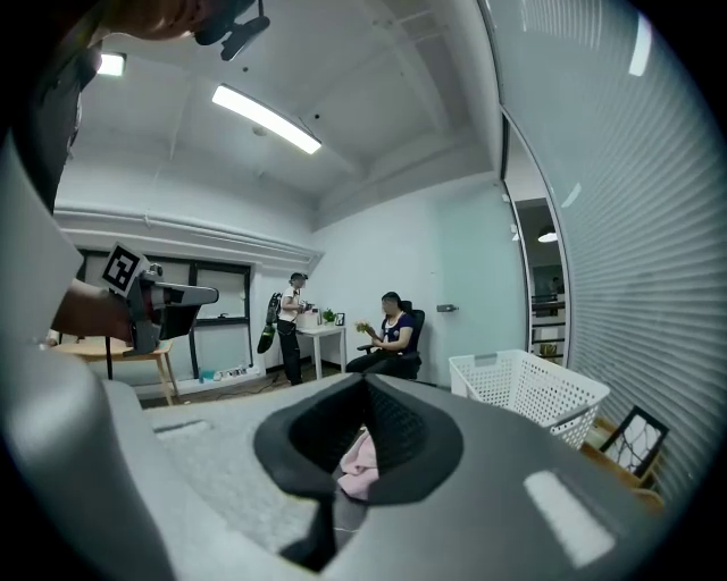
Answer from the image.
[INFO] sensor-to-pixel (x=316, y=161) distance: 2.38 meters
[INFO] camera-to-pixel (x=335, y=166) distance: 2.55 meters
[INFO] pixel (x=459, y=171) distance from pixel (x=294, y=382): 3.50 meters
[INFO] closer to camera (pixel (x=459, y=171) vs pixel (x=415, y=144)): pixel (x=459, y=171)
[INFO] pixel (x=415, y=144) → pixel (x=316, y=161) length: 1.59 meters
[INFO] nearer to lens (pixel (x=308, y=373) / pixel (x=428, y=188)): pixel (x=428, y=188)
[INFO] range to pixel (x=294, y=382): 2.08 meters
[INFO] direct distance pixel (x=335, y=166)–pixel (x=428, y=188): 1.68 meters
